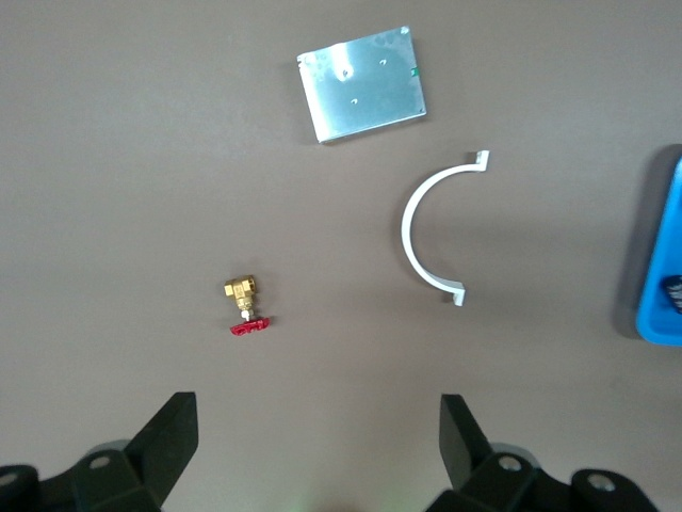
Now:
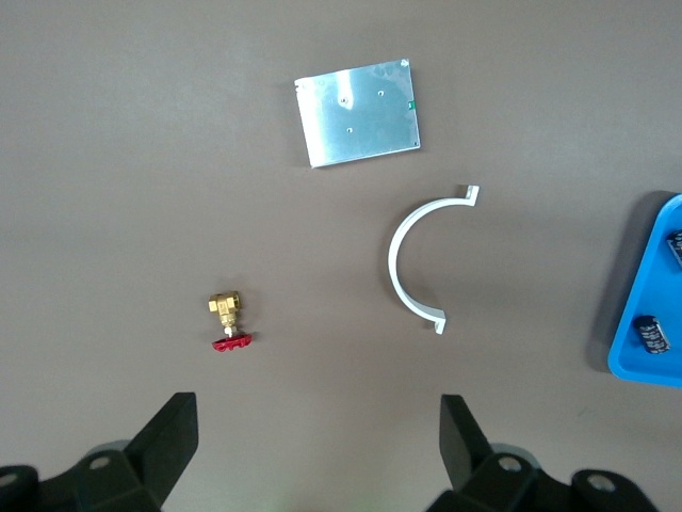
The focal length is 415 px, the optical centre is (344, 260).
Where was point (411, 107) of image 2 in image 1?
[414, 74]
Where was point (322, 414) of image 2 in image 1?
[344, 398]
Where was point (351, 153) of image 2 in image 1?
[357, 124]
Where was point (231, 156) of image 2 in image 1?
[239, 138]
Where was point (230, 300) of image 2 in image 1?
[246, 283]
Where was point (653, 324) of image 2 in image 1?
[680, 283]
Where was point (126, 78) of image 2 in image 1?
[134, 69]
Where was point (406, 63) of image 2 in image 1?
[406, 30]
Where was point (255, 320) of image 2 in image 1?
[272, 304]
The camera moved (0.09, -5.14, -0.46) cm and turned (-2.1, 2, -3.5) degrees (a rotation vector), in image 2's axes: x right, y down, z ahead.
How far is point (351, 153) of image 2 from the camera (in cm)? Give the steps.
In image 1: (357, 124)
Lens distortion: small
With the camera's turn undone = (357, 124) rotated by (2.1, -2, 3.5) degrees = (351, 108)
Parallax in y = 108 - 153 = -45 px
Pixels from centre = 108 - 260 = -152 px
Depth = (focal length × move down - pixels from centre × move ahead) / parallax = (415 × (-5.14) - (-152) × (-0.46)) / (-45) = (-2133.1 - 69.92) / (-45) = -2203.02 / (-45) = 49.0 cm
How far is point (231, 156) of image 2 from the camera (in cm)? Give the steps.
In image 1: (239, 138)
Lens distortion: small
With the camera's turn undone = (239, 138) rotated by (2.1, -2, 3.5) degrees = (230, 113)
Parallax in y = 113 - 156 = -43 px
Pixels from centre = 113 - 260 = -147 px
Depth = (focal length × move down - pixels from centre × move ahead) / parallax = (415 × (-5.14) - (-147) × (-0.46)) / (-43) = (-2133.1 - 67.62) / (-43) = -2200.72 / (-43) = 51.2 cm
